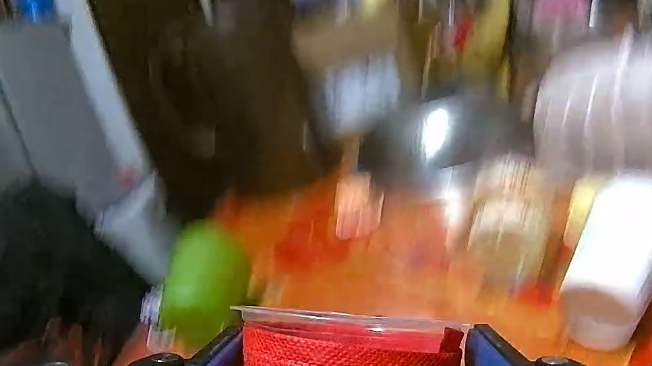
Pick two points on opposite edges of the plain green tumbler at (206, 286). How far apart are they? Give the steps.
True size ≈ 7.0 cm
Edge pixels: (166, 276), (246, 296)
Size in pixels = √((246 − 166)² + (296 − 276)²) = 82 px
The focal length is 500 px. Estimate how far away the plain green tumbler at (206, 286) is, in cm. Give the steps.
Distance = focal length × true size ÷ size in pixels = 500 × 7.0 ÷ 82 = 42.7 cm
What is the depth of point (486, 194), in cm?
36.5
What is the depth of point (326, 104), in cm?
75.7
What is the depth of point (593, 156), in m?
0.420
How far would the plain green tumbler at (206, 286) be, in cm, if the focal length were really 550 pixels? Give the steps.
Distance = focal length × true size ÷ size in pixels = 550 × 7.0 ÷ 82 = 47.0 cm
